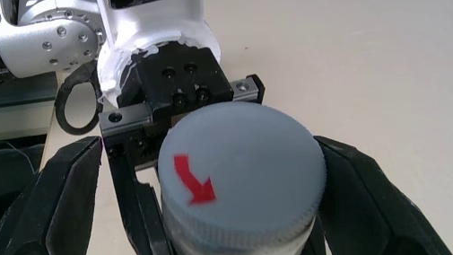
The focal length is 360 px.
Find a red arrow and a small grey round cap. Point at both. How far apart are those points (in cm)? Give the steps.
Red arrow: pixel (204, 195), depth ≈ 10.4 cm
Small grey round cap: pixel (244, 173), depth ≈ 10.8 cm
Gap across the image ≈ 1.4 cm
Depth gap = 10.8 - 10.4 = 0.4 cm
Total distance = √(gap across the image² + depth gap²) = √(1.4² + 0.4²) = 1.5 cm
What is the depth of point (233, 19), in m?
0.548
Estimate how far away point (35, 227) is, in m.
0.076
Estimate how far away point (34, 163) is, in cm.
114.0
